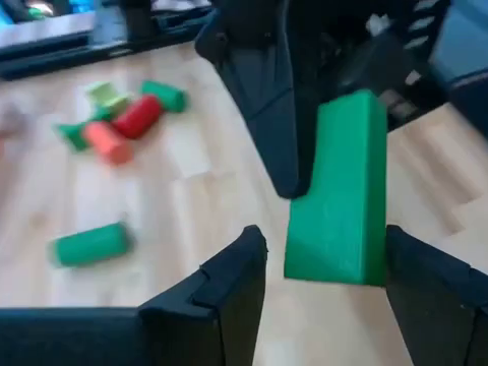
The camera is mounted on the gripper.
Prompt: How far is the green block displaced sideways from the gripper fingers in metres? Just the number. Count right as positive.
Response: +0.005

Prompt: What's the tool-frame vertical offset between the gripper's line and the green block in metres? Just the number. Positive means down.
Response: -0.020

